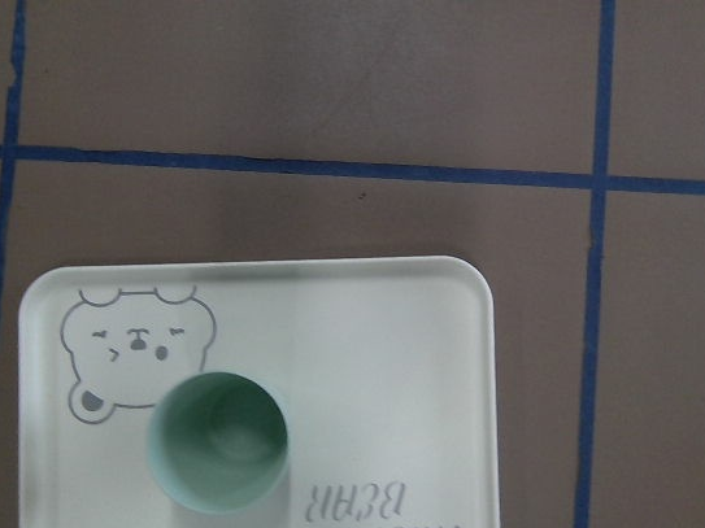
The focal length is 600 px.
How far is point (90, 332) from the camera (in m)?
0.399
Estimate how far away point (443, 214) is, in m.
0.404
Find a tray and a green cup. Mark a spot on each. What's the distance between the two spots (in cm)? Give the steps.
Tray: at (371, 350), depth ≈ 39.9 cm
Green cup: at (216, 428), depth ≈ 39.6 cm
Difference across the image ≈ 11.5 cm
Depth difference = 39.9 - 39.6 = 0.3 cm
Distance = √(difference across the image² + depth difference²) = √(11.5² + 0.3²) = 11.5 cm
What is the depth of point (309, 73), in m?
0.409
